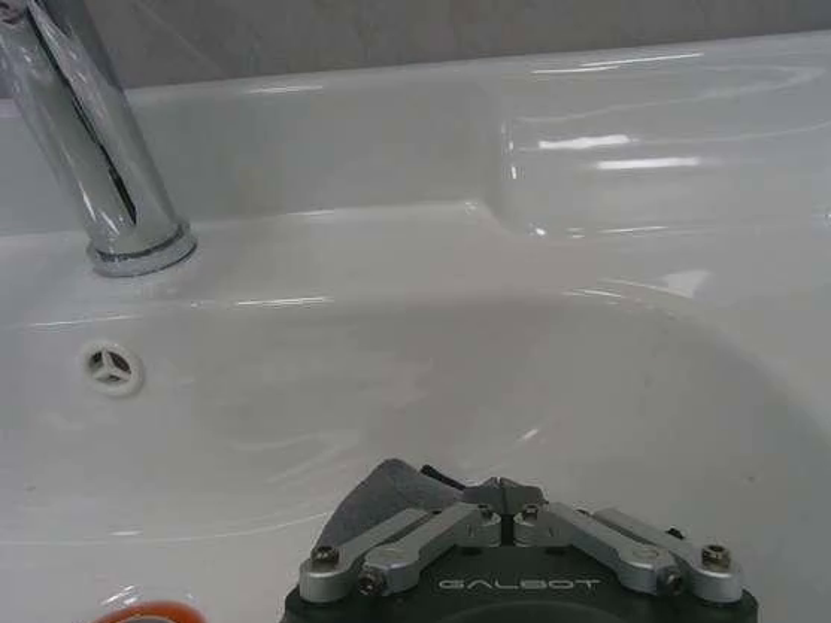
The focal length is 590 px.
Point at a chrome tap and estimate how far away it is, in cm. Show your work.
Pixel: (90, 149)
Endpoints: (43, 153), (131, 111)
Size in the image = sqrt((131 - 43)^2 + (153 - 111)^2) = 98 px
Physical size ≈ 4.3 cm
Depth = focal length * physical size / size in the image = 590 * 4.3 / 98 = 25.9 cm
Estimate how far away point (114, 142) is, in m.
0.26
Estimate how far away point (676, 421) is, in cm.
21.0
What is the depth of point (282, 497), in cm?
28.2
